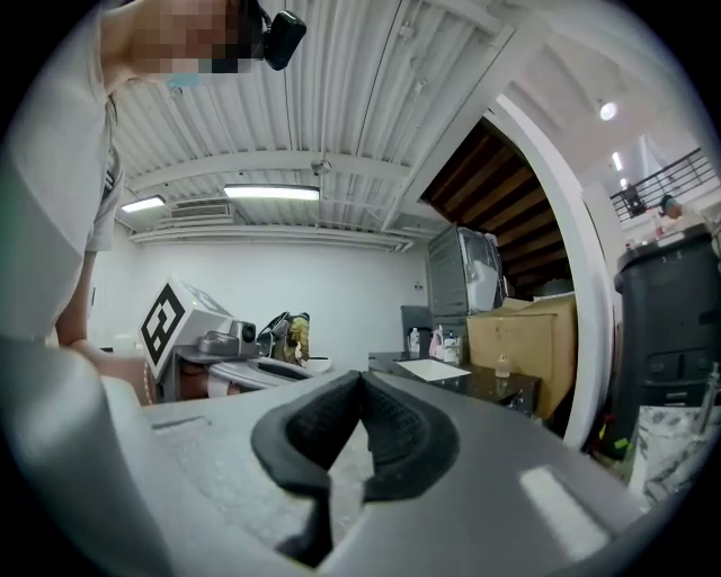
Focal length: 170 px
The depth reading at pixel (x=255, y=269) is 2.8 m.
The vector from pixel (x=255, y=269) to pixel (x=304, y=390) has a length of 3.3 m.
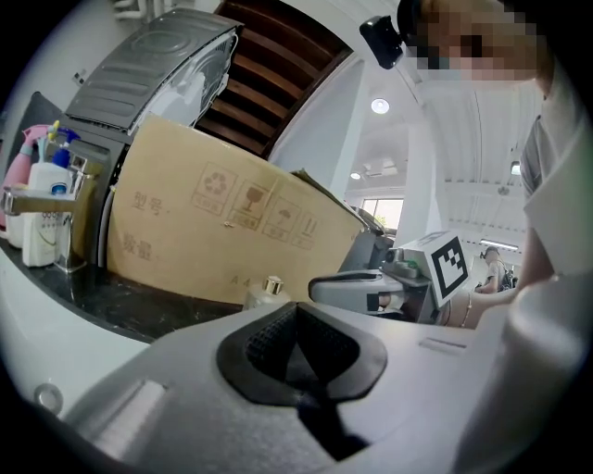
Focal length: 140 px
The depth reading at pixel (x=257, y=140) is 1.6 m.
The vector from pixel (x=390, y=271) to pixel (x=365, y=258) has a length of 1.0 m.
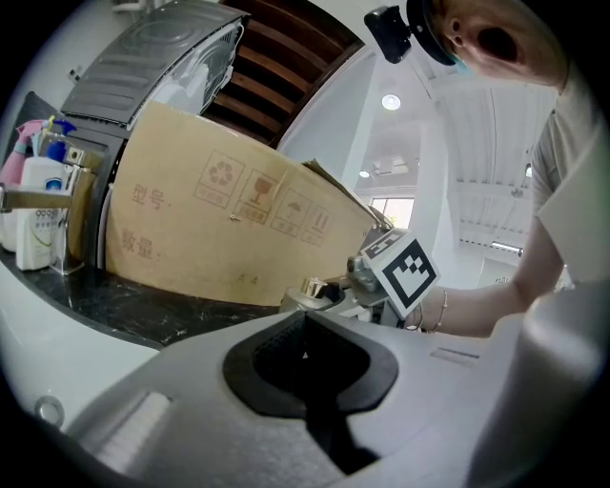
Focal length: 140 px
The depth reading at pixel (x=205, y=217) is 0.2 m.
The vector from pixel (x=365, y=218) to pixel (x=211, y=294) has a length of 0.4 m.
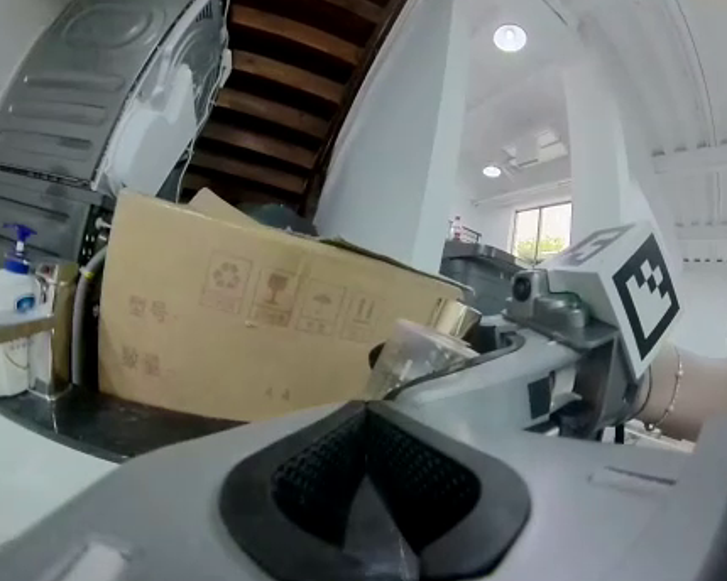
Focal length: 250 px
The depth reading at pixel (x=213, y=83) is 0.8 m.
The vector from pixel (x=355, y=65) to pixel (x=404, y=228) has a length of 1.3 m.
